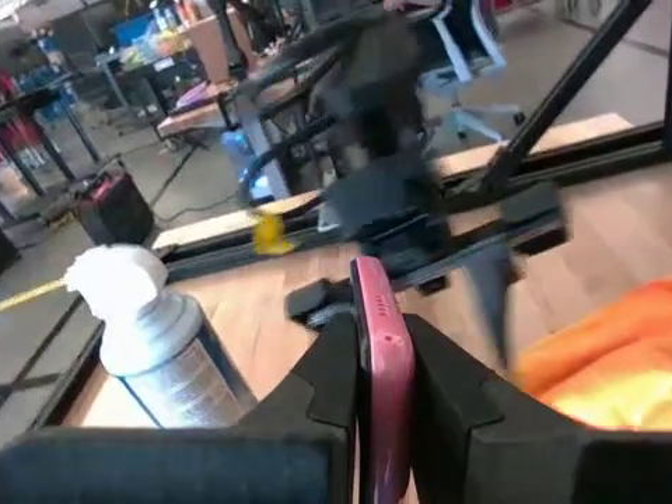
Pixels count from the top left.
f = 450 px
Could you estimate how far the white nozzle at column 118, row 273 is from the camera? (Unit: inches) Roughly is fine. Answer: 10
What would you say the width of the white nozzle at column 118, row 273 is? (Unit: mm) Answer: 46
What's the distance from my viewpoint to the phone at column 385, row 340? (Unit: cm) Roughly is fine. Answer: 8
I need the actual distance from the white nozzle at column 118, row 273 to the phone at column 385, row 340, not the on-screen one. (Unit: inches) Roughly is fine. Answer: 8
